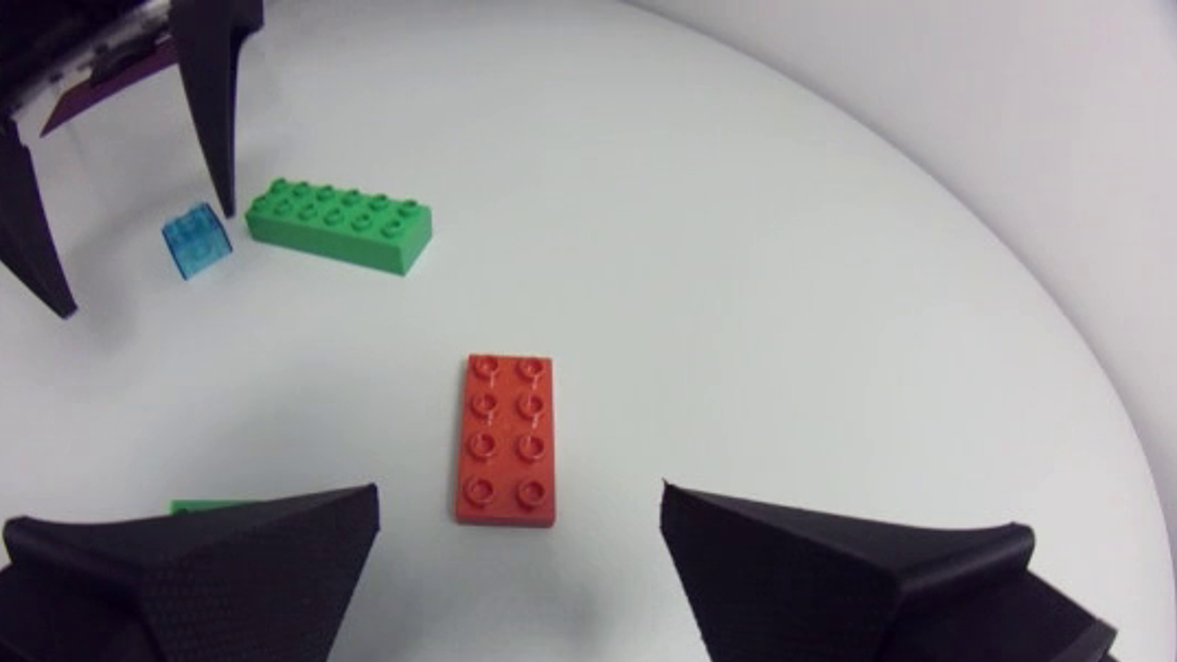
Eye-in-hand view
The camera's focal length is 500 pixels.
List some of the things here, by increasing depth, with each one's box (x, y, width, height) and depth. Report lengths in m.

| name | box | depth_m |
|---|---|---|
| red toy brick | [456, 355, 99, 171] | 0.165 |
| translucent blue toy brick | [162, 204, 70, 77] | 0.205 |
| green toy brick | [245, 178, 187, 98] | 0.207 |

